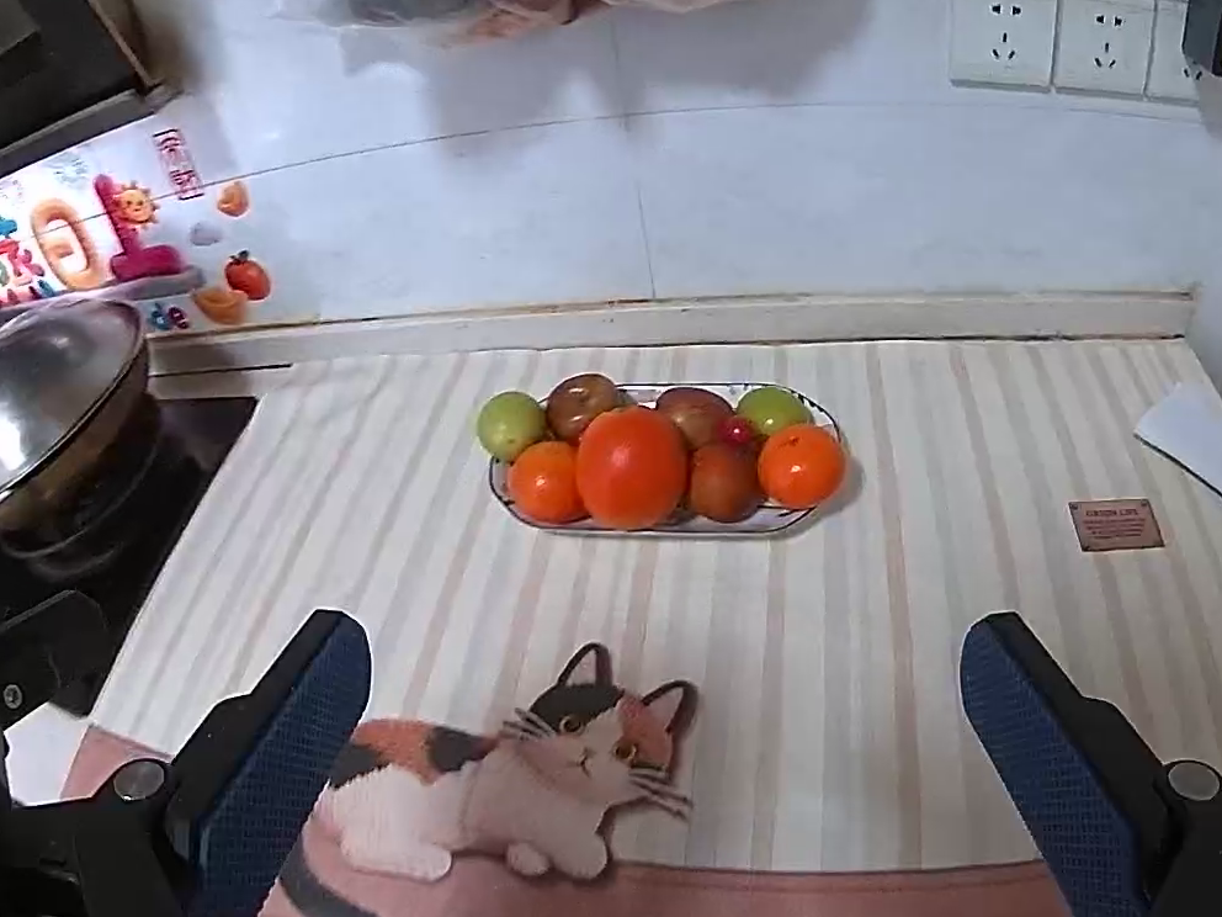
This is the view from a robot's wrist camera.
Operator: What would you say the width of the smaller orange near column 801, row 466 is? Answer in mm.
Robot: 62mm
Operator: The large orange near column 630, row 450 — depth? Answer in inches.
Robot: 20.2in
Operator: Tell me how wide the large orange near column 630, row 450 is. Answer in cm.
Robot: 7.6cm
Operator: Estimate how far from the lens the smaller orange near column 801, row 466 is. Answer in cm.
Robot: 52.0cm
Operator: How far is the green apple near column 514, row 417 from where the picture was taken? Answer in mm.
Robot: 580mm
